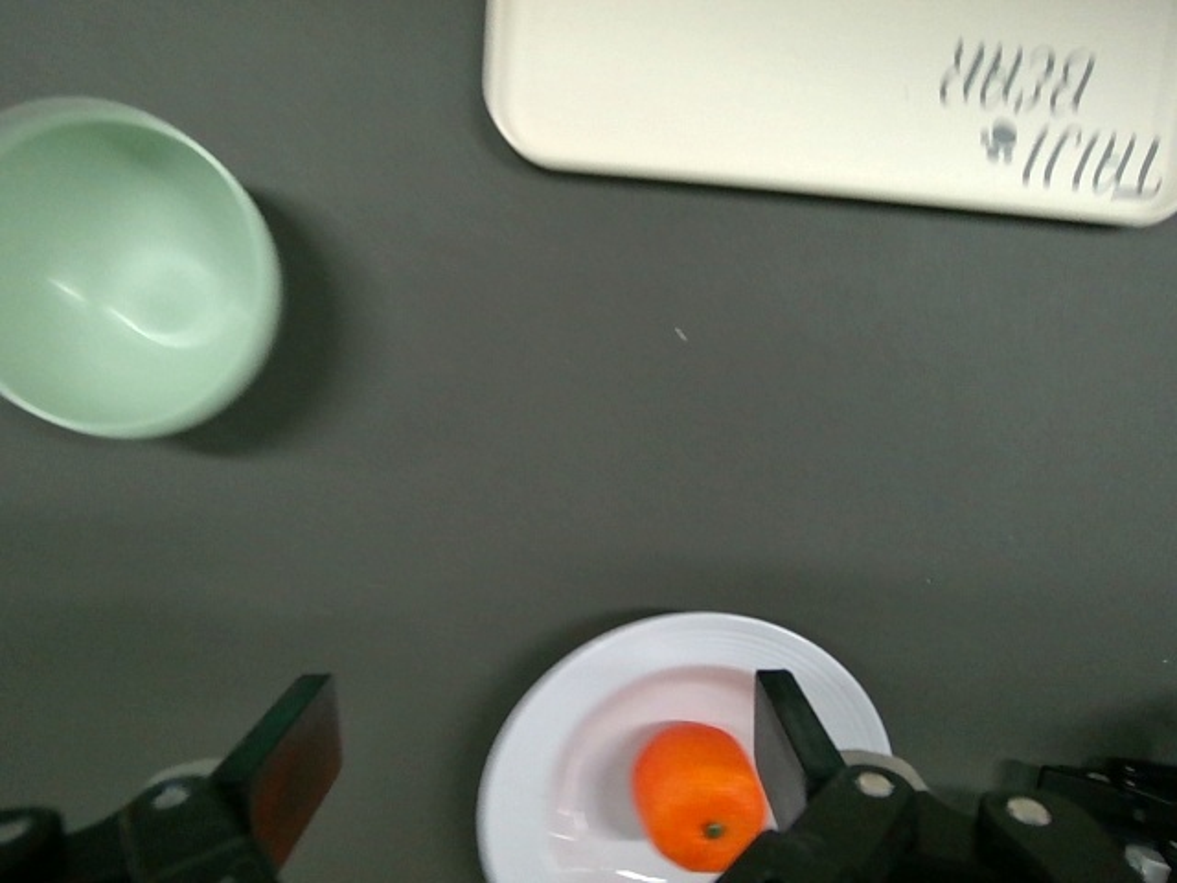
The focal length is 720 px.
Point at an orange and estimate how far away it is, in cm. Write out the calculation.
Position in the image: (701, 804)
Edges: (651, 840), (742, 749)
Size in the image = sqrt((742 - 651)^2 + (840 - 749)^2) = 129 px
Actual size: about 6.5 cm
Distance from the camera = focal length * actual size / size in the image = 720 * 6.5 / 129 = 36.3 cm
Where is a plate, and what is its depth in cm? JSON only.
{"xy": [558, 819], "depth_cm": 38.2}
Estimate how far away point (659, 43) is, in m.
0.353
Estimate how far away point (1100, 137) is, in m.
0.380
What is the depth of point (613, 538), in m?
0.387
